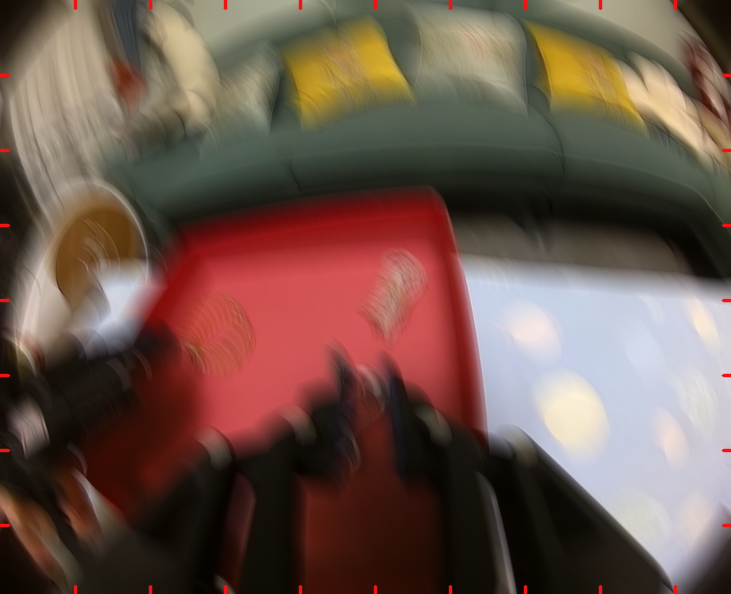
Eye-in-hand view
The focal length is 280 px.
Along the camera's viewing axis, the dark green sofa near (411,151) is 58.5 centimeters out.
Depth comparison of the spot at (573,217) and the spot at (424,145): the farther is the spot at (573,217).
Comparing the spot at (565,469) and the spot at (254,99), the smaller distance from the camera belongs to the spot at (565,469).
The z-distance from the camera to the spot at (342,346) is 18.2 centimeters.
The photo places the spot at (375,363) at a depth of 16.9 centimeters.
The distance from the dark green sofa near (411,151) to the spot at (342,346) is 55.9 centimeters.
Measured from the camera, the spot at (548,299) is 17.0 centimeters away.
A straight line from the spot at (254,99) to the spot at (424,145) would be 78.4 centimeters long.
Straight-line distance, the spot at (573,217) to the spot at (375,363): 103.1 centimeters.
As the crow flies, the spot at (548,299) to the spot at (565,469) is 11.7 centimeters.
